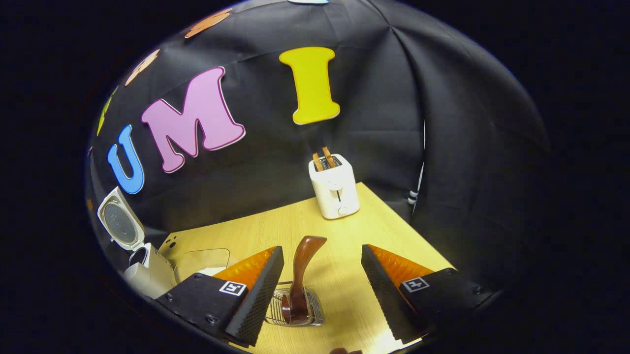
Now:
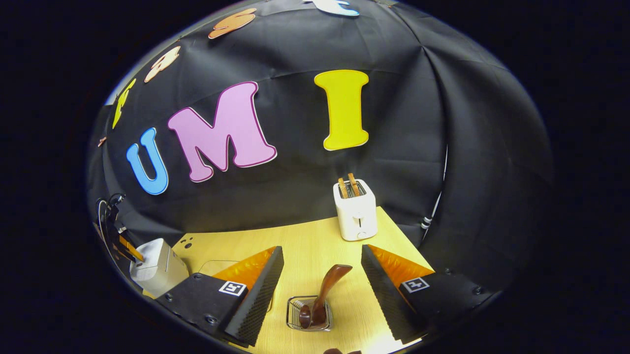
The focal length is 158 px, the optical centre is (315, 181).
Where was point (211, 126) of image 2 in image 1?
[180, 112]
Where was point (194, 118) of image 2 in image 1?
[164, 108]
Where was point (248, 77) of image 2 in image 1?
[216, 63]
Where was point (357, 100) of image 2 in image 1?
[324, 74]
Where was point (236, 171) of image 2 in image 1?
[206, 155]
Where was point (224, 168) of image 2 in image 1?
[194, 153]
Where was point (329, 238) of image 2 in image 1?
[310, 219]
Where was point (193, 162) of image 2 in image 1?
[165, 152]
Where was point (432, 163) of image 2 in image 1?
[410, 132]
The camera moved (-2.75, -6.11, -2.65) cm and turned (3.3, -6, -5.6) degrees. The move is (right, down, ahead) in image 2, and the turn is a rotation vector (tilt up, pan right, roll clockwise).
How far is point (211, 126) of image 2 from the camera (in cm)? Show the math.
Match in image 1: (180, 112)
Lens distortion: too large to triangulate
Estimated depth ≈ 39.4 cm
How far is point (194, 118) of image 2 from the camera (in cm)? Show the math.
Match in image 1: (164, 108)
Lens distortion: too large to triangulate
Estimated depth ≈ 36.3 cm
